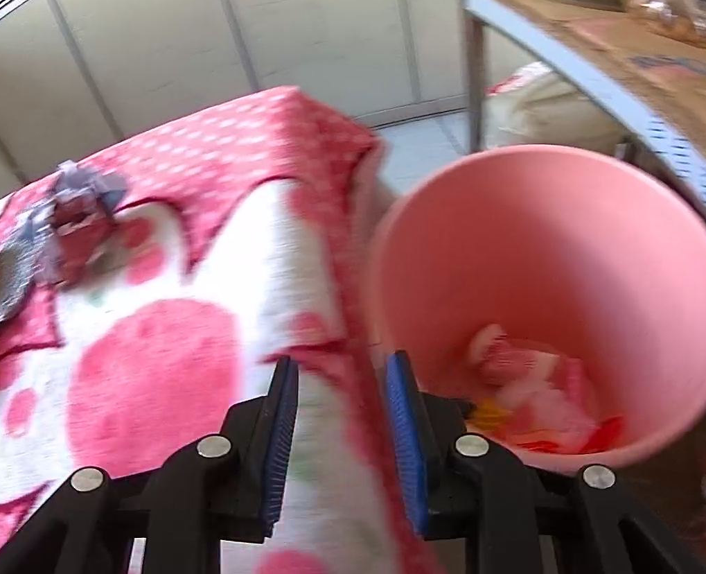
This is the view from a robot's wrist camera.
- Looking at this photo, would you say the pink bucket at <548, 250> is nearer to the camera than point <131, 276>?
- no
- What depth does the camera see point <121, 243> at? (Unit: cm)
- 25.4 cm
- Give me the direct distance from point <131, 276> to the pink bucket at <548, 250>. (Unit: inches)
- 12.5 in
